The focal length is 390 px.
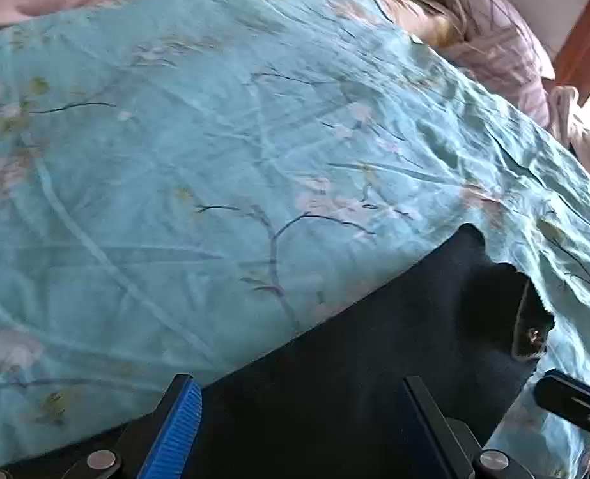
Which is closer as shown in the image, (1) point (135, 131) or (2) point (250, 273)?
(2) point (250, 273)

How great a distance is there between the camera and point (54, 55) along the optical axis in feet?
1.07

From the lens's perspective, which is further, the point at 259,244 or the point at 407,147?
the point at 407,147

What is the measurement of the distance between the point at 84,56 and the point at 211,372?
349 mm

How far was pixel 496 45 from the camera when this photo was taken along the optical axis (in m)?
1.04

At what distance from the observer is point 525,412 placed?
0.670 feet

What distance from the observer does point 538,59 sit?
1095 mm

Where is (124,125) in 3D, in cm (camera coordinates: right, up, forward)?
(-13.6, 9.5, 28.8)

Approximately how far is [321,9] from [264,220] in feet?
1.46

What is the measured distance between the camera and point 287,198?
0.913 feet

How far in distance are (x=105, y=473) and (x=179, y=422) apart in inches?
1.22

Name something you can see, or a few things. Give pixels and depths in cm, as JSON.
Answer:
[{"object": "purple garment", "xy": [498, 36], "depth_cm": 105.8}, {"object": "light blue floral bedsheet", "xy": [114, 182], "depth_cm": 25.5}]

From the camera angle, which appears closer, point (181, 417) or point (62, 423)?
point (181, 417)

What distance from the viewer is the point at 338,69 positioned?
1.344ft

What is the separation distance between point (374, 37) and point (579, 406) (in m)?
0.53

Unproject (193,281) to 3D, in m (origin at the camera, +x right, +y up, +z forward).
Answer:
(-0.059, -0.024, 0.223)

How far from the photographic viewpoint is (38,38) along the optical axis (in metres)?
0.34

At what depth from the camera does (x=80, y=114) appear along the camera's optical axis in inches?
11.31
